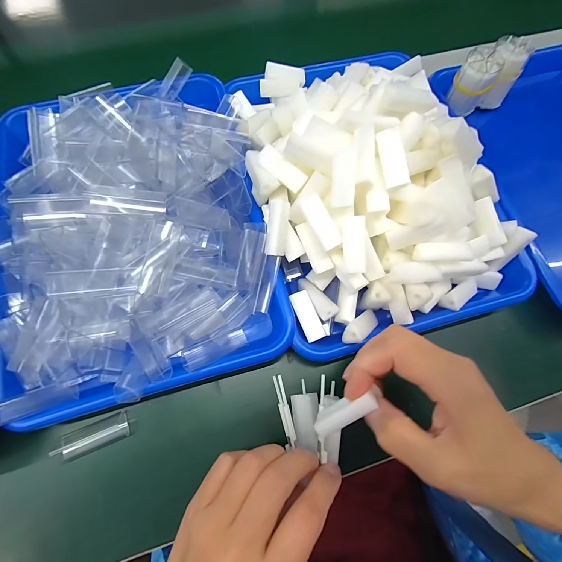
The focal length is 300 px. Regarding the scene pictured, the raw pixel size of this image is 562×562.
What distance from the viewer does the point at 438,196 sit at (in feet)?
0.803

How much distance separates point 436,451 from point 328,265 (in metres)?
0.148

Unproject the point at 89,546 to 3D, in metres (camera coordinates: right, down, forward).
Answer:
(-0.432, 0.599, 0.669)

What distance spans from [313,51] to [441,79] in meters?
2.232

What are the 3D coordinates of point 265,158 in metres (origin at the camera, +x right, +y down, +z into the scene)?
(-0.013, -0.105, 0.255)

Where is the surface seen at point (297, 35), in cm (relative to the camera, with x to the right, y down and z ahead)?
(11.7, -171.9, 207.9)

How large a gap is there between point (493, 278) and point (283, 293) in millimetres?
212

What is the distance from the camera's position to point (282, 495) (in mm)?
168

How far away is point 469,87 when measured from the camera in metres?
0.326

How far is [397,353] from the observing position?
0.577ft

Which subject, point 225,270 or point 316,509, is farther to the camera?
point 225,270

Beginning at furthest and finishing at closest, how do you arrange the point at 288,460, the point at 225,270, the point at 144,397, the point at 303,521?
the point at 225,270, the point at 144,397, the point at 288,460, the point at 303,521

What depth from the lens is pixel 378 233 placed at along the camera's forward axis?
10.24 inches

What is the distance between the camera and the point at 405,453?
165 millimetres

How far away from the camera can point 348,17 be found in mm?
1883

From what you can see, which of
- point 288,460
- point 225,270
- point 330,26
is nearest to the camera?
point 288,460

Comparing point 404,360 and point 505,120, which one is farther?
point 505,120

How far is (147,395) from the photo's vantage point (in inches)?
8.90

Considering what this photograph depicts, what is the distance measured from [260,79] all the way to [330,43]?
2221 mm

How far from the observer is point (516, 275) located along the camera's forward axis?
28.7 centimetres

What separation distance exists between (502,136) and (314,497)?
452mm

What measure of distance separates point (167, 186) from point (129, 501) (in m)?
0.818
